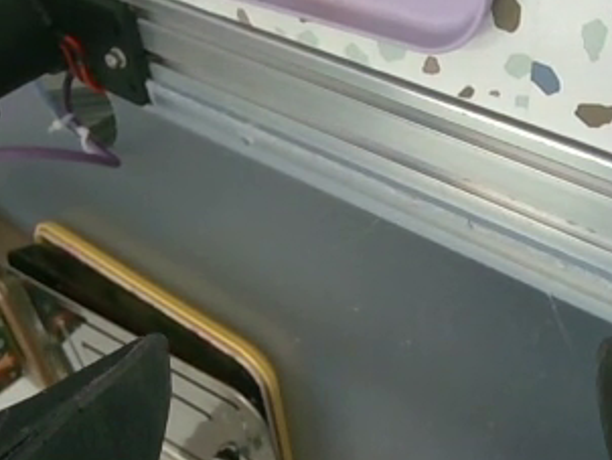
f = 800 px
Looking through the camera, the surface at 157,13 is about 19.0 in away.
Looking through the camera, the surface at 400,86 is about 15.1 in away.
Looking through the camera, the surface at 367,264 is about 18.9 in away.
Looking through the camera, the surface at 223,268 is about 24.2 in away.
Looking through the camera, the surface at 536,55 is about 12.6 in away.
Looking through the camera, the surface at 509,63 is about 13.1 in away.
